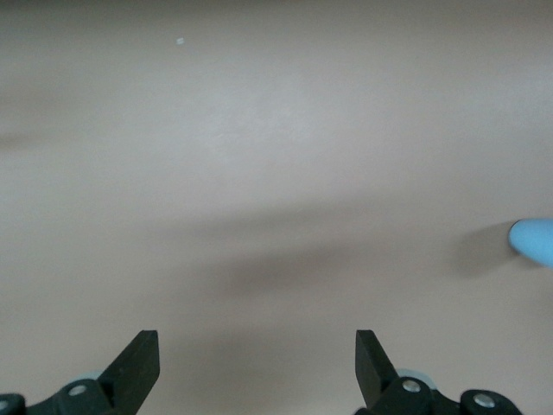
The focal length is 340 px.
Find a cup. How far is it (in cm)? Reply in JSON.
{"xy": [534, 240], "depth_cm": 50.1}
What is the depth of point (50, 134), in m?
0.497
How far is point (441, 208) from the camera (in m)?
0.547
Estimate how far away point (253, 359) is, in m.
0.570
